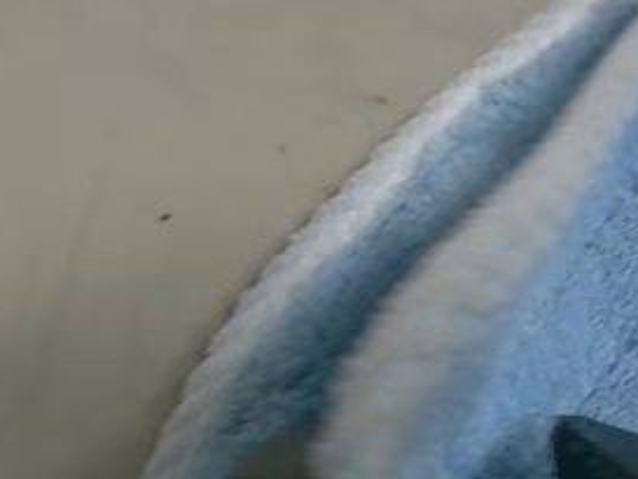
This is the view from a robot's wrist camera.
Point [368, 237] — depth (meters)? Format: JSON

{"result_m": 0.113}

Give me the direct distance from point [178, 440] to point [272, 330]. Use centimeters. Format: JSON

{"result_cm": 1.6}

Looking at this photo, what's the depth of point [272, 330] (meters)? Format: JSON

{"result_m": 0.103}

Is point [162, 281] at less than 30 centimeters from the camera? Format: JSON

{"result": true}

